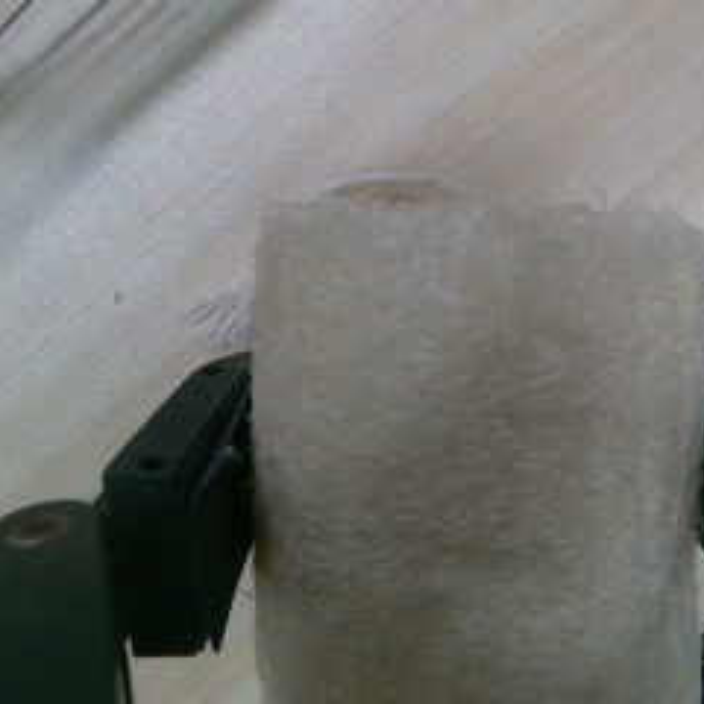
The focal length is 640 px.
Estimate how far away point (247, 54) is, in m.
0.117
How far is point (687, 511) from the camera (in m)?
0.080
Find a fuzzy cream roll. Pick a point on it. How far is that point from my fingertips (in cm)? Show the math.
Where the fingertips would meet: pixel (462, 394), depth ≈ 11.4 cm
Fuzzy cream roll: pixel (485, 453), depth ≈ 6.9 cm
Ahead = object depth - fingertip depth = 6.9 - 11.4 = -4.5 cm
Right of the fingertips ≈ -0.1 cm
Down from the fingertips ≈ 0.3 cm
Total distance = √(ahead² + right² + down²) = √((-4.5)² + (-0.1)² + 0.3²) = 4.5 cm
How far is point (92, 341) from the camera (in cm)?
12.4
